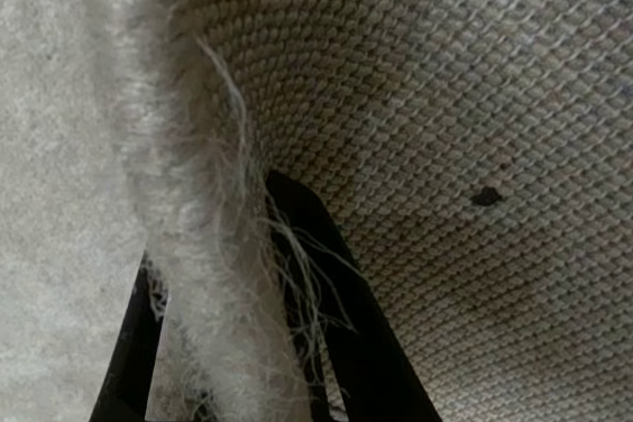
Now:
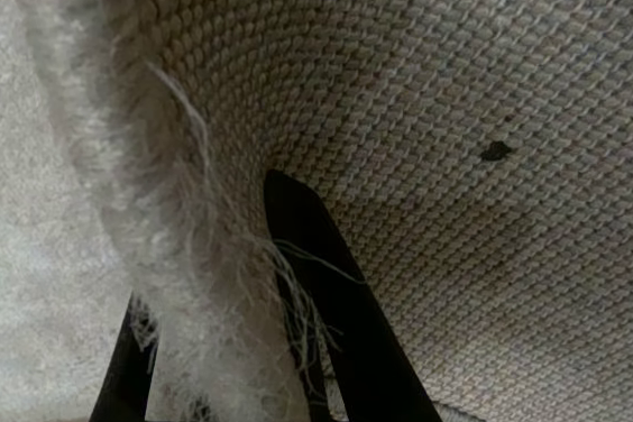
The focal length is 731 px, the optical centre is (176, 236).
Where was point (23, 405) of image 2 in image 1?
out of view
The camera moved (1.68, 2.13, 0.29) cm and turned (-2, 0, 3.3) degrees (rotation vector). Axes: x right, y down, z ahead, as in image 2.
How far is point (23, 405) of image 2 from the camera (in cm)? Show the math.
Same point in image 1: out of view, so can't triangulate
Estimated depth ≈ 51.1 cm
